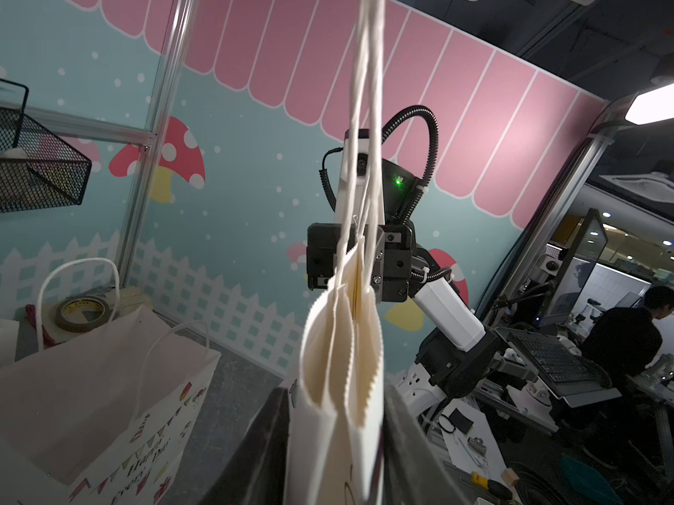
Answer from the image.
[request] Looking at this photo, what's the depth of point (374, 450)? Round it.
[reply] The distance from the camera to point (374, 450) is 7 centimetres.
[request] Looking at this photo, what's the depth of point (207, 315)? Round it.
[reply] The distance from the camera to point (207, 315) is 87 centimetres.
[request] Looking at this photo, what's the depth of point (309, 50)? Round it.
[reply] The distance from the camera to point (309, 50) is 66 centimetres.
[request] Looking at this photo, what's the depth of point (537, 235)? Round it.
[reply] The distance from the camera to point (537, 235) is 66 centimetres.
[request] Looking at this photo, what's the depth of point (59, 28)? Round it.
[reply] The distance from the camera to point (59, 28) is 48 centimetres.
[request] Looking at this photo, what's the depth of point (474, 188)? Round it.
[reply] The distance from the camera to point (474, 188) is 68 centimetres.
